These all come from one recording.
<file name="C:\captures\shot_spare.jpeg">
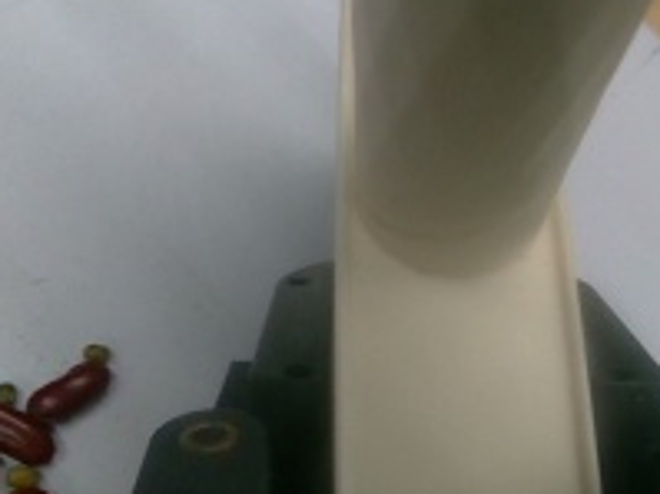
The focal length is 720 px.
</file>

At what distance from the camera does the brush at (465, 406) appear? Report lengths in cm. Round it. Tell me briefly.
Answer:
8 centimeters or so.
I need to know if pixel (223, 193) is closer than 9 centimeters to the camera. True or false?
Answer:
false
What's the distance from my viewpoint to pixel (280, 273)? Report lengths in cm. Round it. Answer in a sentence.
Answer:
The camera is 18 centimeters from pixel (280, 273).
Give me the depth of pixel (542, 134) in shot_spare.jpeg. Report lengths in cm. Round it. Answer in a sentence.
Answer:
It's roughly 7 centimeters from the lens.
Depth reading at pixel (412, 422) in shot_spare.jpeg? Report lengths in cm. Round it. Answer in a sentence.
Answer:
I'd say 8 centimeters.
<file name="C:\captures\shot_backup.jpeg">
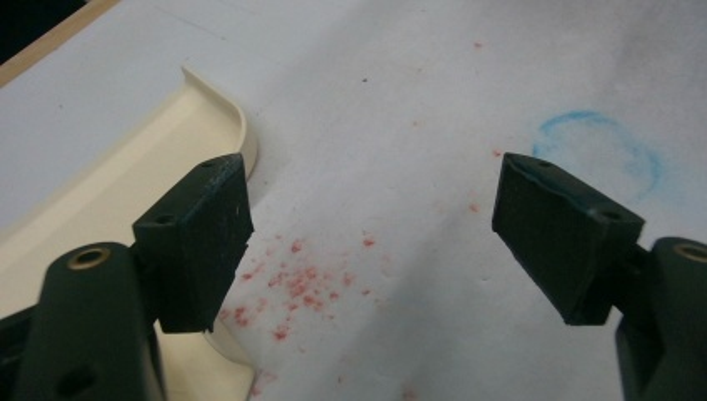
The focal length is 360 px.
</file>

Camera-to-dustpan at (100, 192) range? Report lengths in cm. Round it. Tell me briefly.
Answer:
21 centimeters from the camera.
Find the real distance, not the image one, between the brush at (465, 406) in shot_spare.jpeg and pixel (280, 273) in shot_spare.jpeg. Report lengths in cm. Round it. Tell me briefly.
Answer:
10 centimeters
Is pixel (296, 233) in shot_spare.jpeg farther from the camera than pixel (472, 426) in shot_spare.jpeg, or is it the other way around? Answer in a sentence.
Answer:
Pixel (296, 233) in shot_spare.jpeg is the farther one.
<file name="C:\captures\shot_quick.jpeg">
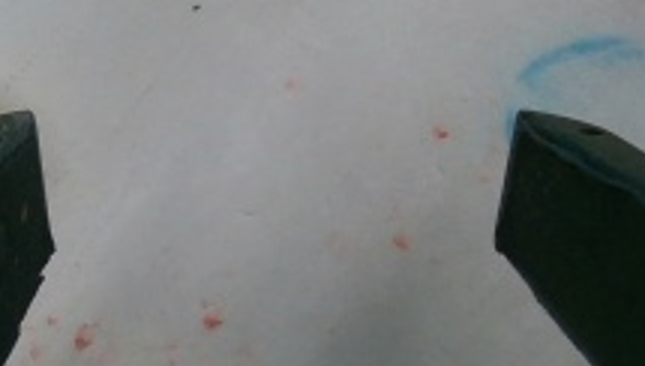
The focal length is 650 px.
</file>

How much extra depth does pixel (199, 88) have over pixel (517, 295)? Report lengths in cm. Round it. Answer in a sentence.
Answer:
Pixel (199, 88) is farther by 4 centimeters.
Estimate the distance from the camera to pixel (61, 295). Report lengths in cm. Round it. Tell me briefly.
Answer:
16 centimeters from the camera.
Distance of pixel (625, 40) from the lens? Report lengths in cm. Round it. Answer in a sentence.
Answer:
It's roughly 16 centimeters from the lens.
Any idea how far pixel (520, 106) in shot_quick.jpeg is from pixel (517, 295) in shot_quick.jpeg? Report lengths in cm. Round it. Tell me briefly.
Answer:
Close to 5 centimeters.
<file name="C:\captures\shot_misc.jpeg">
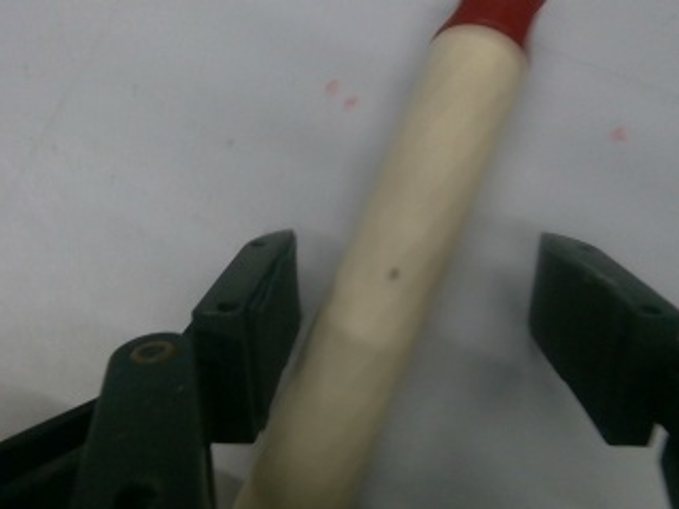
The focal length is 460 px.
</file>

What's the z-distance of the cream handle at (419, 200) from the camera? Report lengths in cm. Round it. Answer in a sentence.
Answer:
It's about 11 centimeters away.
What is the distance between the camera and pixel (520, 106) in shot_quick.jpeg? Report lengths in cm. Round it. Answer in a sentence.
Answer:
I'd say 16 centimeters.
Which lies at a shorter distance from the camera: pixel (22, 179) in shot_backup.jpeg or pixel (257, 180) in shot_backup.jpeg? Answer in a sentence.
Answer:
Pixel (257, 180) in shot_backup.jpeg sits closer.
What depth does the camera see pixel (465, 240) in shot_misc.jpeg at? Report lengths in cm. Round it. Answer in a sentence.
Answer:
I'd say 13 centimeters.
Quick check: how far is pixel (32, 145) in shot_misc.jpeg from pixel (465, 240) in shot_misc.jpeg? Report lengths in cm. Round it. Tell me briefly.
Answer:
Best guess: 13 centimeters.
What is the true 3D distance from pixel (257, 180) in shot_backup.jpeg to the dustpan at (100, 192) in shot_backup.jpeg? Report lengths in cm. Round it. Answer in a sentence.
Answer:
That's roughly 10 centimeters.
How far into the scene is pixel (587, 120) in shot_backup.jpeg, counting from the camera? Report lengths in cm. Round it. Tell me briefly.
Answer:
Roughly 16 centimeters.
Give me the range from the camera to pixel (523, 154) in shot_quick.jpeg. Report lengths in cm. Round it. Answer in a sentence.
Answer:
It's about 11 centimeters away.
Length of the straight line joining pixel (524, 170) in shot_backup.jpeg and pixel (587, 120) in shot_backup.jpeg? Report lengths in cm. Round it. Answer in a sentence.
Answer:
My estimate is 9 centimeters.
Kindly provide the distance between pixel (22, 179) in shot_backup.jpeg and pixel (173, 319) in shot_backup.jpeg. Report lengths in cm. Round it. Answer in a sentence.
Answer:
It comes to 23 centimeters.
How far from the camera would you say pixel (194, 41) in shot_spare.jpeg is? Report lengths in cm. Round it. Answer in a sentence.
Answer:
Its depth is about 20 centimeters.
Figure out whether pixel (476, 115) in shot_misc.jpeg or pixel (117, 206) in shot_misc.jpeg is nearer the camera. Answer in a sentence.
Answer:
Pixel (476, 115) in shot_misc.jpeg is in front.
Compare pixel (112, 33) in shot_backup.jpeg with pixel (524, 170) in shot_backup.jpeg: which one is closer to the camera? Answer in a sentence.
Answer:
Pixel (524, 170) in shot_backup.jpeg is nearer.
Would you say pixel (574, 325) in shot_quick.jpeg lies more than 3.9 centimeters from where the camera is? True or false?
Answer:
true
